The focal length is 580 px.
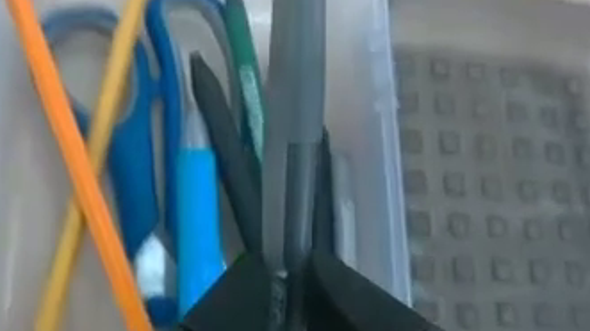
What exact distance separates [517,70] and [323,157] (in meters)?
0.110

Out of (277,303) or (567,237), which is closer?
(277,303)

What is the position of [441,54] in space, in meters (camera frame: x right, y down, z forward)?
(0.060, -0.046, 0.251)

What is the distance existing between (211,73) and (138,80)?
25 mm

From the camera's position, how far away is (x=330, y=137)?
0.702ft

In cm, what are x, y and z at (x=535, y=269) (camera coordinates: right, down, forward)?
(9.3, 4.1, 23.8)

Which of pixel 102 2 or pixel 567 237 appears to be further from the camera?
pixel 567 237

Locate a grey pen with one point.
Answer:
(275, 305)

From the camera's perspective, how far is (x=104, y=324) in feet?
0.577

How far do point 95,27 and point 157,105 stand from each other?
0.119 feet

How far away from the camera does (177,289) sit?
0.173 metres

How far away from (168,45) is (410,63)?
10.2 cm

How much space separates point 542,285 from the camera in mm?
237

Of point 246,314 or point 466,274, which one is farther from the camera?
point 466,274

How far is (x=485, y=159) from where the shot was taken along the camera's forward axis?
0.246 metres

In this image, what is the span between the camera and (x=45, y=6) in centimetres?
20.4

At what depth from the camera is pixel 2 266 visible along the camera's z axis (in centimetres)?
17.4

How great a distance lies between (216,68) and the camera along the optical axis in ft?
0.664
